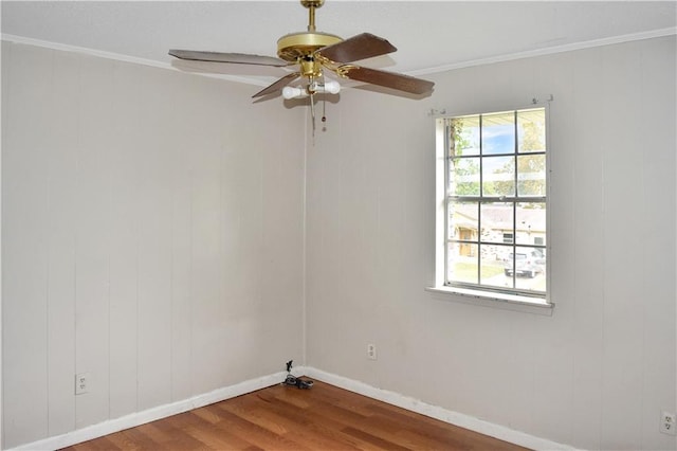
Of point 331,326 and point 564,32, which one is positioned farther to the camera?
point 331,326

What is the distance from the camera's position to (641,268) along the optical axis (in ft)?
9.45

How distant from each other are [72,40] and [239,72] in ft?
3.95

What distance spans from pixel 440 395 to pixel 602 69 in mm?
2421

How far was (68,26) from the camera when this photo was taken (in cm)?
283

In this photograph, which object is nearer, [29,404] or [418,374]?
[29,404]

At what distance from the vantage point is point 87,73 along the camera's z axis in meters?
3.30

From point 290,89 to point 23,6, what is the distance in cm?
150

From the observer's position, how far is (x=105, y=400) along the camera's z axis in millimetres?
3416

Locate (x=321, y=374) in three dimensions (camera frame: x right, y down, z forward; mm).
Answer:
(-155, 1317, 4484)

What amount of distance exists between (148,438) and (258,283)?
57.2 inches

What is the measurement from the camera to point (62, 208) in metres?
3.21

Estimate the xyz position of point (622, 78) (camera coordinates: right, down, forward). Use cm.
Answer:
(164, -85, 292)

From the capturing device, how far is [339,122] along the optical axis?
172 inches

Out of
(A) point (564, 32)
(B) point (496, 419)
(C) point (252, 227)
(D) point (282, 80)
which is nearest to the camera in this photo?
(D) point (282, 80)

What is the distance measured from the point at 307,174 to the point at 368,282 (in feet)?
3.83

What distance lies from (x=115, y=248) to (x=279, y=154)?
161 centimetres

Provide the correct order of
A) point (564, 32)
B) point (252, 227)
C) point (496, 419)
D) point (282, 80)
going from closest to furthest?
point (282, 80) < point (564, 32) < point (496, 419) < point (252, 227)

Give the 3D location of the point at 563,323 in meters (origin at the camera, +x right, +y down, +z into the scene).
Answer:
(1.40, 0.61, 3.16)

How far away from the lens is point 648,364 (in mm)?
2854

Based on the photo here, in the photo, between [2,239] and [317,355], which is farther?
[317,355]

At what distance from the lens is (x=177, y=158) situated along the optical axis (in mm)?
3762

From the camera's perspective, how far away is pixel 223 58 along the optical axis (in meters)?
2.11
